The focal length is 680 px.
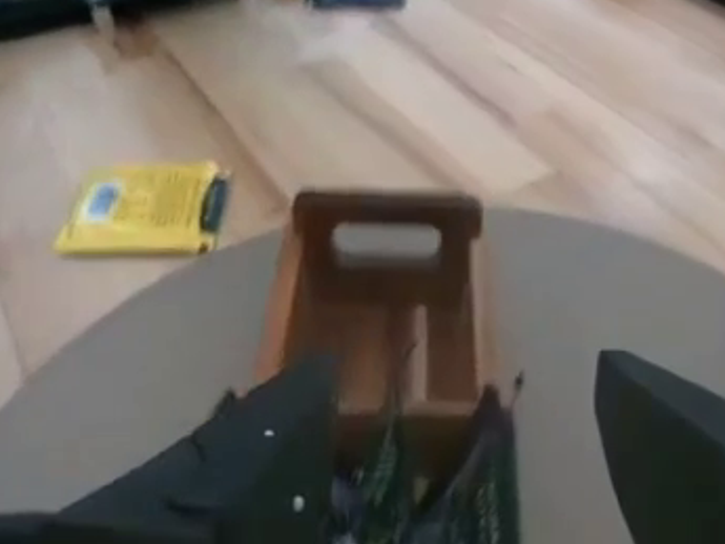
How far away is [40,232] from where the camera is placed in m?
0.341

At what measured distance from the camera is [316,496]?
0.294 ft

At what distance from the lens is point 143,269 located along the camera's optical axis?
1.051ft

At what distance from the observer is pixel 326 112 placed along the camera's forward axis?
41.0 centimetres

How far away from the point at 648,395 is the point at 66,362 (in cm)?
25.2

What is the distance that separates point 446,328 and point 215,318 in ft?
0.326

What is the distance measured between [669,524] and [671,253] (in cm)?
26.2

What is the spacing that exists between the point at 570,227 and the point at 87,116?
286 mm

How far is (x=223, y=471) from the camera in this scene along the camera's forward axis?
6.6 cm

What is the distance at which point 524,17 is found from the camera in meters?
0.495

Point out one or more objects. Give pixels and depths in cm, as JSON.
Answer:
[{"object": "dark sachets", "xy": [417, 509], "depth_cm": 20.2}]

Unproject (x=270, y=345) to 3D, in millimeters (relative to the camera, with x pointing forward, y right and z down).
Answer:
(224, -29, 24)

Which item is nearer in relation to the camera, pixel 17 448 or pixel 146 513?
pixel 146 513

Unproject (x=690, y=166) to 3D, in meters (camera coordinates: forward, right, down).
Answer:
(0.365, 0.182, -0.058)

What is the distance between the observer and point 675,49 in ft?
1.502

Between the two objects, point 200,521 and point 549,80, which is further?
point 549,80

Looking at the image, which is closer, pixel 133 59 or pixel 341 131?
pixel 341 131

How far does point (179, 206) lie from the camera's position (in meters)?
0.342
